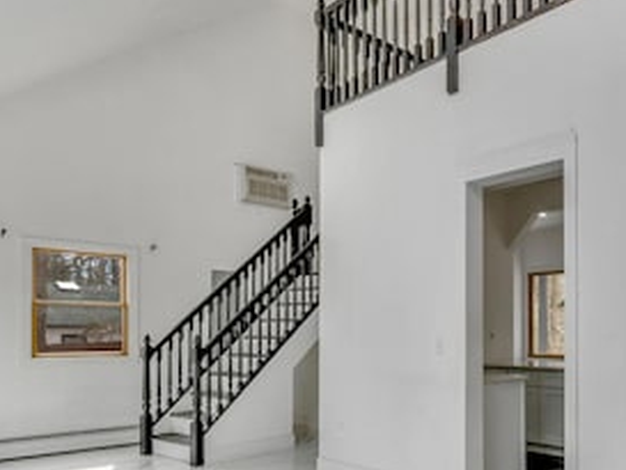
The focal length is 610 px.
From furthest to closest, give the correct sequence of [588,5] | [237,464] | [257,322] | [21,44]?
[257,322] → [237,464] → [21,44] → [588,5]

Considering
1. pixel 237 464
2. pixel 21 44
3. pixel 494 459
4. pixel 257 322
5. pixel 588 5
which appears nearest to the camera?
pixel 588 5

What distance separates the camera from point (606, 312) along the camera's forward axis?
2.95 metres

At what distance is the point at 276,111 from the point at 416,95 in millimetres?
4144

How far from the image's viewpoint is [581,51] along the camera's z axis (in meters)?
3.31

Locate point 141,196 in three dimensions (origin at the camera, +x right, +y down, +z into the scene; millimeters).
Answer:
(-1704, -351, 7337)

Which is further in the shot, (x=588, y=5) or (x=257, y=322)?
(x=257, y=322)

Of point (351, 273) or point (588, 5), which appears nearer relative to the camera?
point (588, 5)

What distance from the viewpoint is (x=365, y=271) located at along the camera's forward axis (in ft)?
15.8

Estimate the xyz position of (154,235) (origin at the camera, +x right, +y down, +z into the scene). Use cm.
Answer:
(-160, 6, 736)

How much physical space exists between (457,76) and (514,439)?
260 cm

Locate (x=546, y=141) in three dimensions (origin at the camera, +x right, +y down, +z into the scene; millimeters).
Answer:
(1363, -555, 3444)

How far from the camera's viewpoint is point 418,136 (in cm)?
446

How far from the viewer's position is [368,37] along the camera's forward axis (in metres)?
5.21

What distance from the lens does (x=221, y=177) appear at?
25.9ft

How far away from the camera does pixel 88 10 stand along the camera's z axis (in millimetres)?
4641

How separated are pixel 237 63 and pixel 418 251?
472cm

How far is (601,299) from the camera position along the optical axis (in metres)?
2.99

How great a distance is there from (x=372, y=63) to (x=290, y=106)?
3492mm

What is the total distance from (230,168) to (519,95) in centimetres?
481

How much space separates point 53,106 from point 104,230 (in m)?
1.23

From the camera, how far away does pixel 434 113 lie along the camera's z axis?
14.2ft

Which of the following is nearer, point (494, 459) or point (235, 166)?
point (494, 459)
